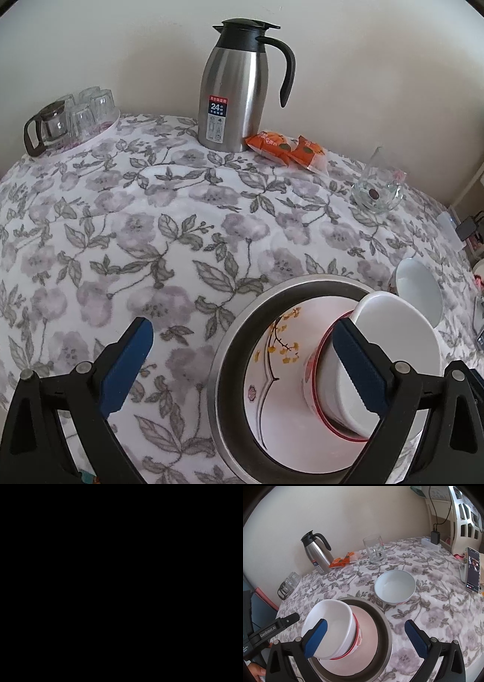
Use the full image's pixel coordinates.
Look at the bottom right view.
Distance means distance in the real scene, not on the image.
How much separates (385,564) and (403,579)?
5.89 inches

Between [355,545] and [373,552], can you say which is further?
[355,545]

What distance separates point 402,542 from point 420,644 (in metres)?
0.55

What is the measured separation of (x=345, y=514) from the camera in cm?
39.4

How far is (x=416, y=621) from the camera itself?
0.20 metres

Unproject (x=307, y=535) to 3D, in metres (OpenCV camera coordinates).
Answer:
(-0.302, -0.299, 0.343)

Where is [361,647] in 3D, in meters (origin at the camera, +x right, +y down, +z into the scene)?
(-0.009, 0.115, 0.169)

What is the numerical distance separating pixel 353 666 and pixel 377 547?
0.40 m

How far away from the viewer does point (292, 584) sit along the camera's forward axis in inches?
21.61

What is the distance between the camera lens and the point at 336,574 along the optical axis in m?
0.44

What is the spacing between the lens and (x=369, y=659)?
14.3 cm

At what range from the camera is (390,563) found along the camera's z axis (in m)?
0.37

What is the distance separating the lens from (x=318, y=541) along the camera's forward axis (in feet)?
1.33

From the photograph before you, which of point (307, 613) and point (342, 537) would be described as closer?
point (307, 613)

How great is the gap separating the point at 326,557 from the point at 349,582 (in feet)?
0.76

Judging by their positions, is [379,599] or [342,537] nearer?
[379,599]

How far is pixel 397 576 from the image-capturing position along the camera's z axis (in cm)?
26.8
